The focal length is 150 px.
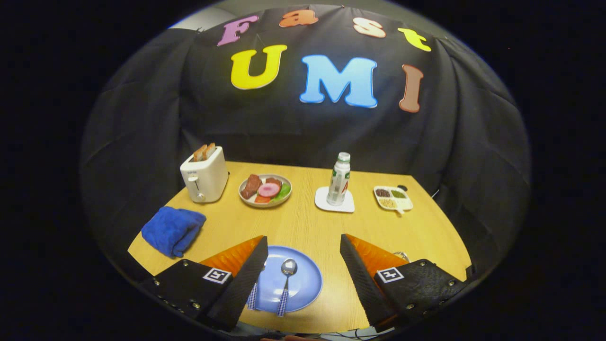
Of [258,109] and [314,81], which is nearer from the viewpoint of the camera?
[314,81]

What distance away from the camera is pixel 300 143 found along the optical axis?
0.728 m

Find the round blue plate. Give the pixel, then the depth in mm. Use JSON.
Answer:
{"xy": [305, 284], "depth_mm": 254}

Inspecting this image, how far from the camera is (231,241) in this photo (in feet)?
1.162

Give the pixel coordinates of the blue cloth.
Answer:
(173, 229)

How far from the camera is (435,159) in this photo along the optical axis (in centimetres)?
62.9

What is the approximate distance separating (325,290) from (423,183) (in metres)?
0.831

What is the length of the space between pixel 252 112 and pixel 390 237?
32.05 inches

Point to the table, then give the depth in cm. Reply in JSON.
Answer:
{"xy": [303, 227], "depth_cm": 42.9}

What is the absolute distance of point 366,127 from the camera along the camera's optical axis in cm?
64.4

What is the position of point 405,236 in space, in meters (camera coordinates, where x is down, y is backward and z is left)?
(0.206, -0.366, -0.297)

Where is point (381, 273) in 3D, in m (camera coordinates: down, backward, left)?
(0.064, -0.064, -0.043)

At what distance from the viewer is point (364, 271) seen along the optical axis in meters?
0.076

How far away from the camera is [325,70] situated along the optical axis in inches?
20.54

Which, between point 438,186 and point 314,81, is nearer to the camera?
point 314,81

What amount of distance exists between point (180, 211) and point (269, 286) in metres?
0.339

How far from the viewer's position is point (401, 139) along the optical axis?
0.646 meters

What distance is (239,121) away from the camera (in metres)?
0.697

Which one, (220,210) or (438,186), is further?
(438,186)

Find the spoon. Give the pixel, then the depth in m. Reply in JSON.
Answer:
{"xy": [288, 267], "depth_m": 0.291}

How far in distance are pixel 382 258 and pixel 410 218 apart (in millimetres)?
475
